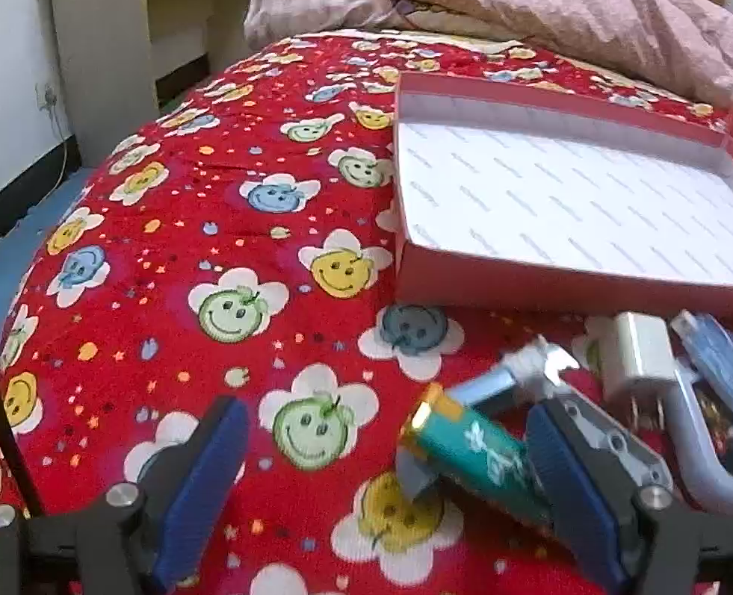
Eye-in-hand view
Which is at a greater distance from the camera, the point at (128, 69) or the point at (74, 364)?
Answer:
the point at (128, 69)
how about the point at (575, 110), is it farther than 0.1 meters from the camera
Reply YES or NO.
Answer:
YES
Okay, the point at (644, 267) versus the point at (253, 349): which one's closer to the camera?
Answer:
the point at (253, 349)
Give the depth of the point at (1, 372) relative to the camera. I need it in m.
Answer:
0.165 meters
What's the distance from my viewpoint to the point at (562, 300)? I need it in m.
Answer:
0.176 meters
